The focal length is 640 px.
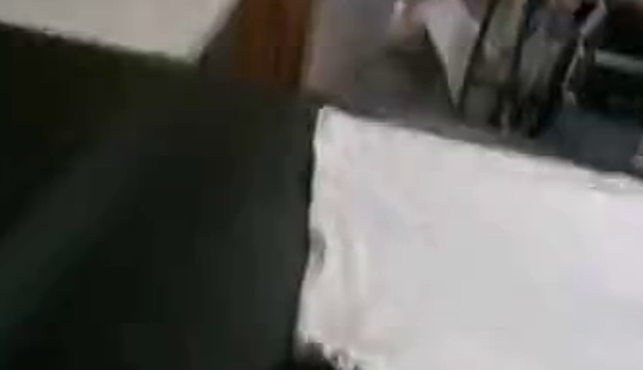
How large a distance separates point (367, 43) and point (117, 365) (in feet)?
13.577

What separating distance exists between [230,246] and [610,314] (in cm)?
26.2

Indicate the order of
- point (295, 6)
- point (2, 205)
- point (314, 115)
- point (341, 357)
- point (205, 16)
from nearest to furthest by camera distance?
point (341, 357)
point (2, 205)
point (314, 115)
point (205, 16)
point (295, 6)

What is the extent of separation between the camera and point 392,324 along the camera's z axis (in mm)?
382

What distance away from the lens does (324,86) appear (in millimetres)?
3419

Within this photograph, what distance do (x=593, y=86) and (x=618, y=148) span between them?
1.001 m

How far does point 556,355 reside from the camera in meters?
0.383

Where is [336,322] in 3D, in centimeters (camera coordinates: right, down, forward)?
(0.9, 8.1, 37.5)

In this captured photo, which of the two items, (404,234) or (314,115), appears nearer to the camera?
(404,234)

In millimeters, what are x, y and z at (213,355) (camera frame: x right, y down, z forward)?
(-57, 90, 334)

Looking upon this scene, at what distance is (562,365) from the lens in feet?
1.237

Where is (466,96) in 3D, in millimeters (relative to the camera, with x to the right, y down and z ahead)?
(821, -496, 3693)

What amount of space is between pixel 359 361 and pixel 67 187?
239mm

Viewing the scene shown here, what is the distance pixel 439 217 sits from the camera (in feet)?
1.676

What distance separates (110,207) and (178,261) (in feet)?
0.239

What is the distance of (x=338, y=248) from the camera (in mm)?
446

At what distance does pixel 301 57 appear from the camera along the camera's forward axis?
1169 millimetres

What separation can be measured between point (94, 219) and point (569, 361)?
31.3 centimetres

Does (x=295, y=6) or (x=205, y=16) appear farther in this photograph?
(x=295, y=6)

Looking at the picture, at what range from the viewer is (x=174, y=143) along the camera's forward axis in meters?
0.537

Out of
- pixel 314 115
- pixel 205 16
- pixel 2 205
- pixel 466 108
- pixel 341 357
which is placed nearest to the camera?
pixel 341 357

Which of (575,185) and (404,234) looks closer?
(404,234)

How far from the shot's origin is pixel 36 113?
20.94 inches
